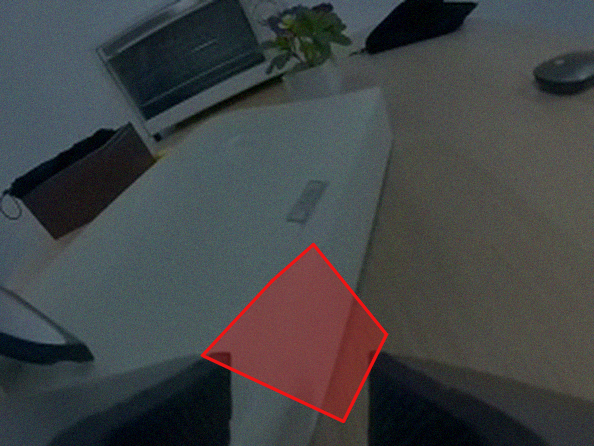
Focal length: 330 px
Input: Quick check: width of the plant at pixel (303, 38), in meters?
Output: 0.10
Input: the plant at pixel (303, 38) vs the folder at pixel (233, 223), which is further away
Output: plant
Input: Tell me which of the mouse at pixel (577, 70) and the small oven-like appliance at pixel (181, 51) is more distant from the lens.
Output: small oven-like appliance
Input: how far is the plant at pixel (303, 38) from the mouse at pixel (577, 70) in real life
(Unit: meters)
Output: 0.31
